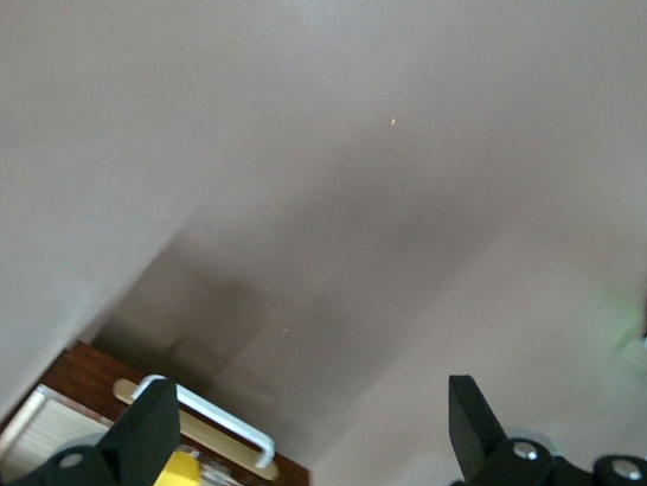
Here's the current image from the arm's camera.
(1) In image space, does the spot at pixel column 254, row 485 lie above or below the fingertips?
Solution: below
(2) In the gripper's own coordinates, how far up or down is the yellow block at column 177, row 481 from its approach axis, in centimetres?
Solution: 25.6 centimetres down
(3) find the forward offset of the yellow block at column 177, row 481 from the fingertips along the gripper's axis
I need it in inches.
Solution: 11.4 inches
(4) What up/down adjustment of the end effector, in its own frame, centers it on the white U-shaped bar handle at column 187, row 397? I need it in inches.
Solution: 6.5 inches down
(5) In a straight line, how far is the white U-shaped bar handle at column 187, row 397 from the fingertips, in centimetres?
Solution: 37.3 centimetres
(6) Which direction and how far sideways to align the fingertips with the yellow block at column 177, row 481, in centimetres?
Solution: 16.3 centimetres left
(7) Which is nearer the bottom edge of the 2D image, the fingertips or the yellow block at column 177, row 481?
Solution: the yellow block at column 177, row 481
